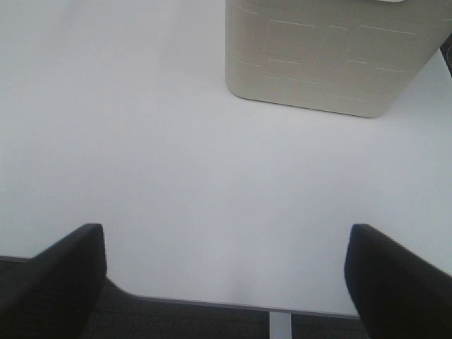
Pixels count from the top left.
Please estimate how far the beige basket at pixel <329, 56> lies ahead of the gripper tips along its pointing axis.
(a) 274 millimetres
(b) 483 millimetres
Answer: a
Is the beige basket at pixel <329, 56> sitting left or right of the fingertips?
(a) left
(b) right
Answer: b
